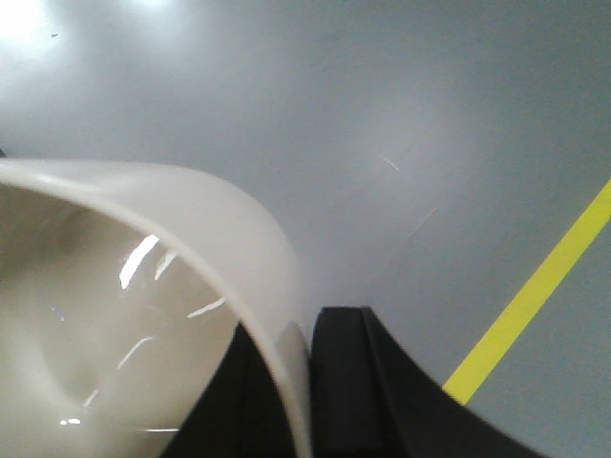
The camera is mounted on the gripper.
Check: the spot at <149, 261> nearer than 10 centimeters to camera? no
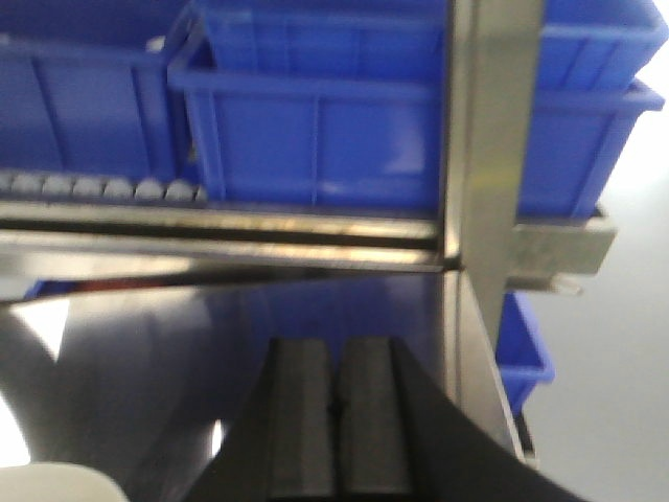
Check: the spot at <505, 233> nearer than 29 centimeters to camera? no
